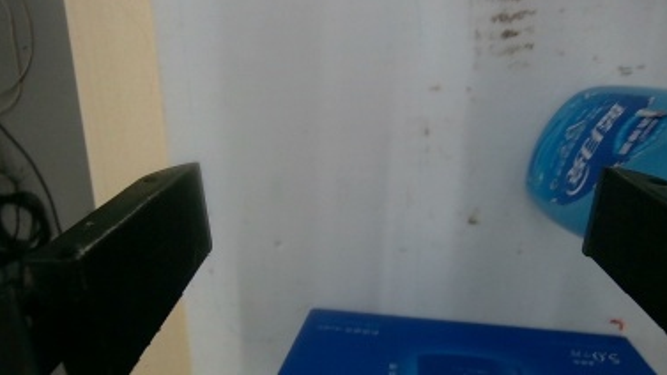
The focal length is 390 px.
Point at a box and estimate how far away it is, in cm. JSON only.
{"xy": [351, 344], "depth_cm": 27.7}
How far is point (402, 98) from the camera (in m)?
0.279
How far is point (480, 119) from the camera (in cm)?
27.4
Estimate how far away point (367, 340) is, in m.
0.280
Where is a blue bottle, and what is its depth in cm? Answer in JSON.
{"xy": [655, 131], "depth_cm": 15.6}
